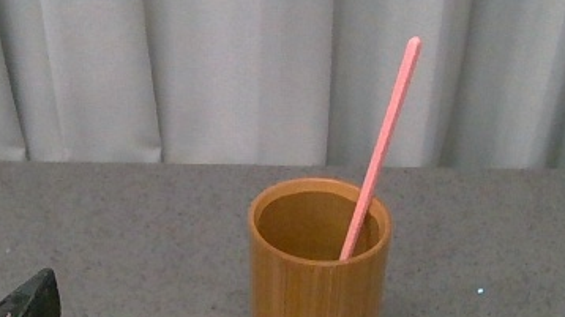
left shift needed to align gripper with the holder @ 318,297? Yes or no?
No.
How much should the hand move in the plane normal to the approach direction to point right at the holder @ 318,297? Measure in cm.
Right: 2.7 centimetres; down: 17.5 centimetres.
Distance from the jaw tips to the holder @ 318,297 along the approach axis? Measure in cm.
18.1 centimetres.
